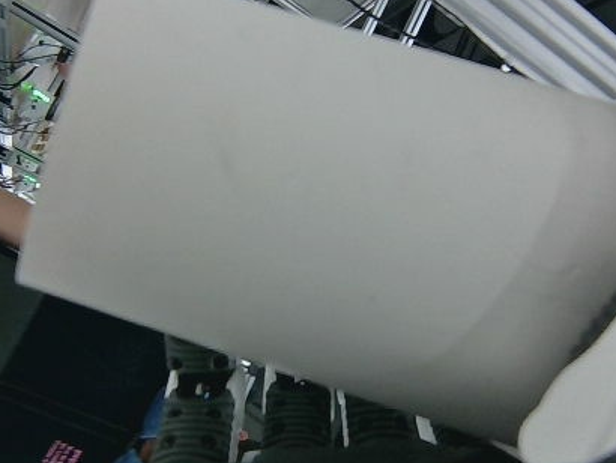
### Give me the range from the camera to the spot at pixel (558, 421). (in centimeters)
7.7cm

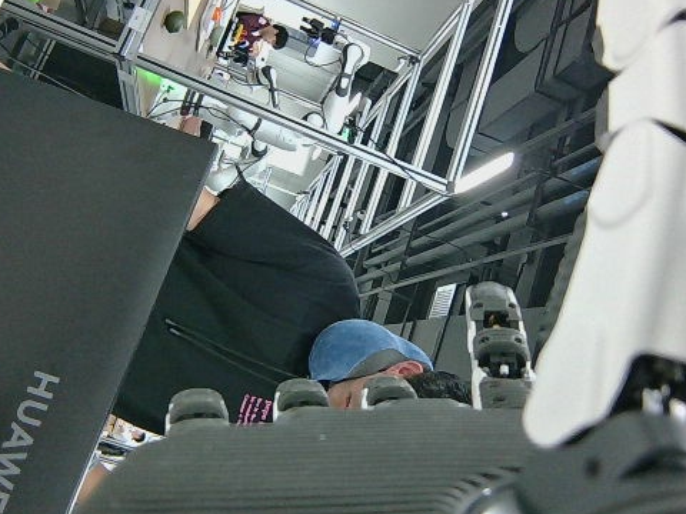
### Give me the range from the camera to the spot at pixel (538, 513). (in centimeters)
7.5cm

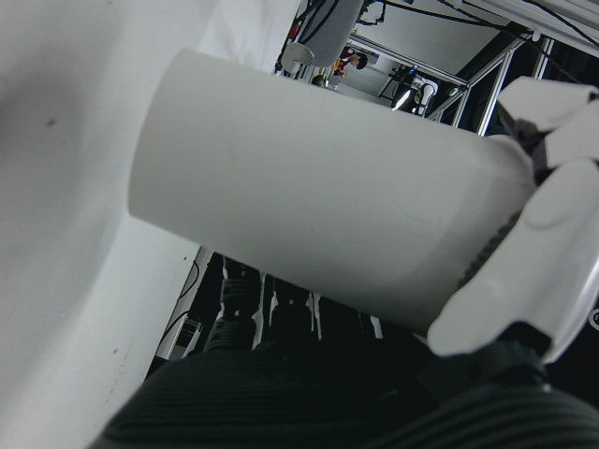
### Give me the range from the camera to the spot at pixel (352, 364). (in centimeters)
8.8cm

